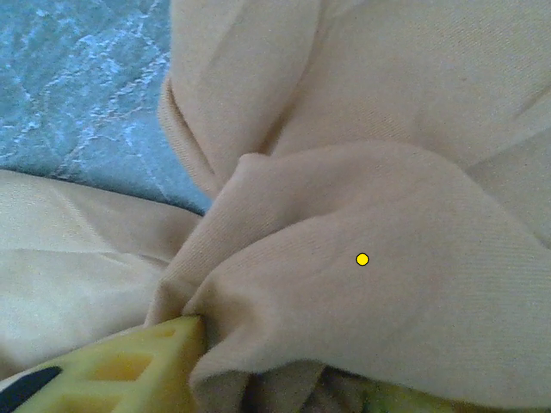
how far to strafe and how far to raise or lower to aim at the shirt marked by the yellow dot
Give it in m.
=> Right by 0.015m, up by 0.036m.
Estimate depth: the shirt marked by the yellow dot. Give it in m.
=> 0.062m.
